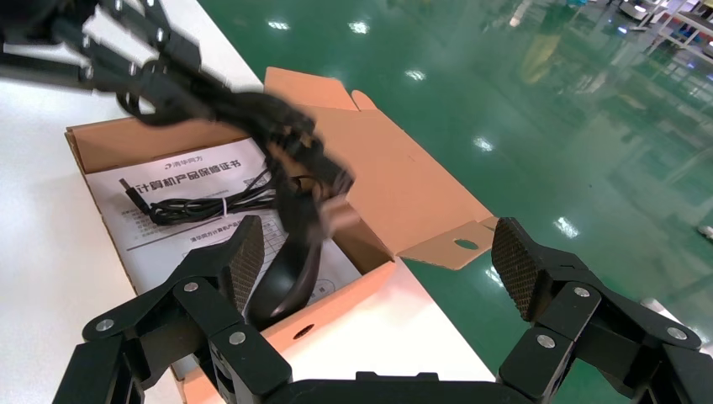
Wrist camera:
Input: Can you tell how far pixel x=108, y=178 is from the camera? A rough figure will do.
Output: 13 inches.
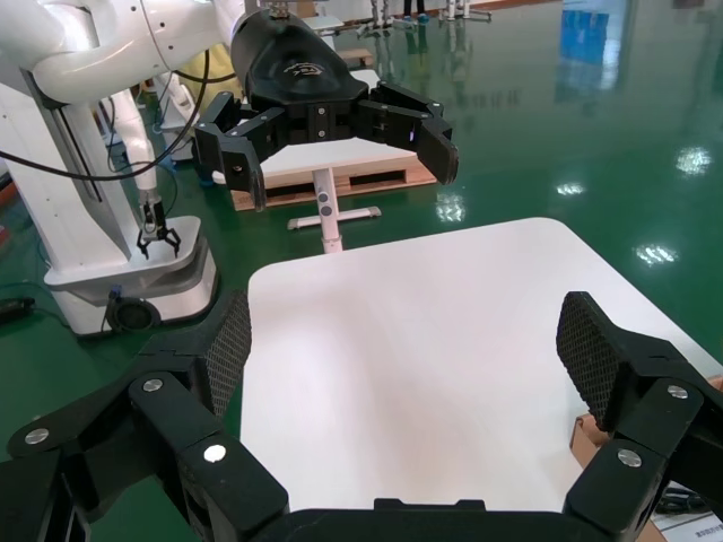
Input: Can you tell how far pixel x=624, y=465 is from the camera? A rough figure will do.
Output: 3 inches.
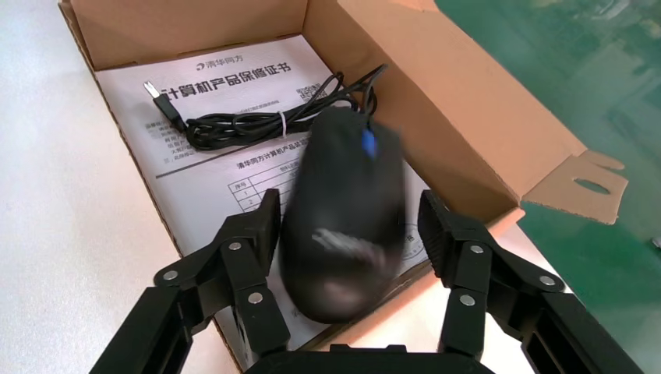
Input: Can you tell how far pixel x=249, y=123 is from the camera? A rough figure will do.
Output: 9 inches.
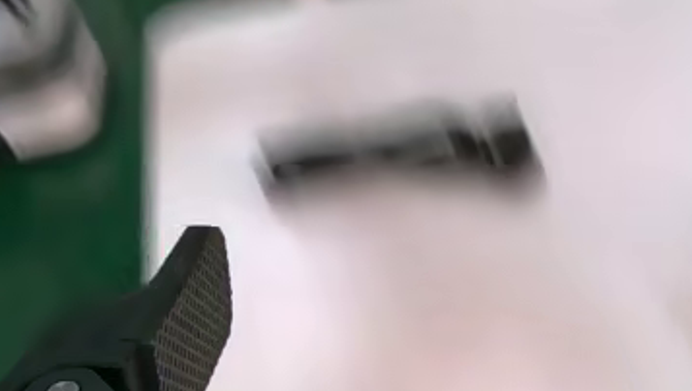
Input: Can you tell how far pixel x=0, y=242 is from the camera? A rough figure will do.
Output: 24 inches.
